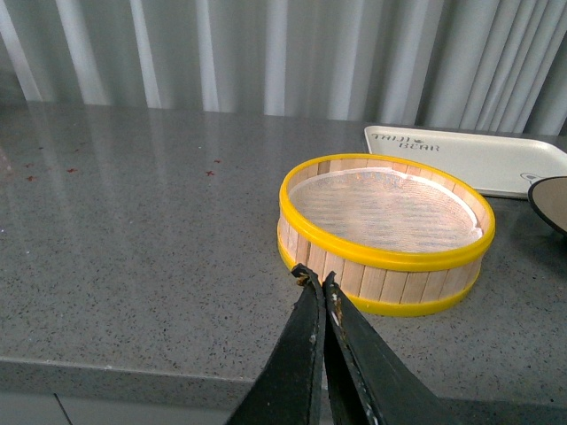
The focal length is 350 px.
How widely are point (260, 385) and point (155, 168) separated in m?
0.53

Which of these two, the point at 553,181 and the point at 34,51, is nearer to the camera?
the point at 553,181

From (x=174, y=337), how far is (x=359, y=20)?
677 mm

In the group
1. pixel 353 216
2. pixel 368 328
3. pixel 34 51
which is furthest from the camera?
pixel 34 51

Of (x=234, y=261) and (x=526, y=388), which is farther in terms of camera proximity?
(x=234, y=261)

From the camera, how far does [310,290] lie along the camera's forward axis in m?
0.09

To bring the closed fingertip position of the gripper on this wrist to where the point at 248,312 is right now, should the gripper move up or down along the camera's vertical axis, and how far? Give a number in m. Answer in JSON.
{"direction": "down", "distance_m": 0.061}

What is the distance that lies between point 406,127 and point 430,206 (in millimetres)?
431

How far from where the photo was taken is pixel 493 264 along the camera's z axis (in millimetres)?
386

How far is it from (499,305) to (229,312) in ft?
0.83

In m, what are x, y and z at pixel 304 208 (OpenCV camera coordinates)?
(0.024, -0.011, 0.394)

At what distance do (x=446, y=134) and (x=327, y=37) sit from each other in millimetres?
326

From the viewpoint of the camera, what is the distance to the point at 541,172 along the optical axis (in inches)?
24.34

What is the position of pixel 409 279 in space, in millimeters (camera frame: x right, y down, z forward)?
(105, 51, 292)

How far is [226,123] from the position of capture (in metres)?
0.76

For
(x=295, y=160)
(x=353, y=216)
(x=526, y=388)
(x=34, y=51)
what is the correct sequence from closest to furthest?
(x=526, y=388) → (x=353, y=216) → (x=295, y=160) → (x=34, y=51)

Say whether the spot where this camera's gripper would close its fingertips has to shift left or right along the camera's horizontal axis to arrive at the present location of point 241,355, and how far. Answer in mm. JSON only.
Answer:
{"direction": "left", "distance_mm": 41}

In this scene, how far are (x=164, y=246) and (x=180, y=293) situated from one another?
0.254 ft

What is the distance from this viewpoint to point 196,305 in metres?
0.31

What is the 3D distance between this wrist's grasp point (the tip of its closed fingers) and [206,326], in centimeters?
21.7

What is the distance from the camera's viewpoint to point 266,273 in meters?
0.35

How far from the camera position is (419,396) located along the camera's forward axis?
0.197 ft

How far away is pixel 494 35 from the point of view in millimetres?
689

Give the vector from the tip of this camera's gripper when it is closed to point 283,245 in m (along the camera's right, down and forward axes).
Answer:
(-0.008, 0.007, 0.262)

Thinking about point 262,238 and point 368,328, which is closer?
point 368,328

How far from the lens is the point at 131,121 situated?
73.8 centimetres

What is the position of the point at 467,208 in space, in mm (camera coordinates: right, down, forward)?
(204, -11, 389)
